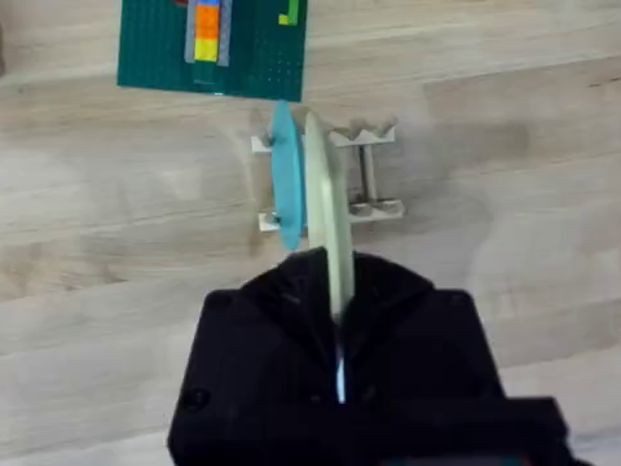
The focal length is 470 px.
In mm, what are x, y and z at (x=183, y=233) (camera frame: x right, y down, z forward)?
(-112, 0, 426)

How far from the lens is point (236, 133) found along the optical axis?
1.395ft

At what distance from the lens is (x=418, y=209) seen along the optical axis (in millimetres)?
432

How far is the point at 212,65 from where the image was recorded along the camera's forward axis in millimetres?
354

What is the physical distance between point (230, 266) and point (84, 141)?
16.6 centimetres

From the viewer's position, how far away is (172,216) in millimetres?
425

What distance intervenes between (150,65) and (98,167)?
0.328ft

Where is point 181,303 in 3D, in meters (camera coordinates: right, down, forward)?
(-0.114, 0.063, 0.428)

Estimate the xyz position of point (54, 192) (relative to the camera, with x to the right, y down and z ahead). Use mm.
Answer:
(-221, -36, 422)

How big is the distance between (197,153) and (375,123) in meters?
0.163

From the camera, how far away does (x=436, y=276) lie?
0.434 metres

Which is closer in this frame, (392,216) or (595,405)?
(392,216)

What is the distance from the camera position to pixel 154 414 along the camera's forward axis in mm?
429

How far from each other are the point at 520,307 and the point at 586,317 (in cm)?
6.6

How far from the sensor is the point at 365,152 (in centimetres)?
42.2

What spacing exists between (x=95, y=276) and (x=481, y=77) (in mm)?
393

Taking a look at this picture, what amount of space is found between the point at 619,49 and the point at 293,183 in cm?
34.8

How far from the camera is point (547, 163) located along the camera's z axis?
0.434 m

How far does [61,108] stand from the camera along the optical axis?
420mm
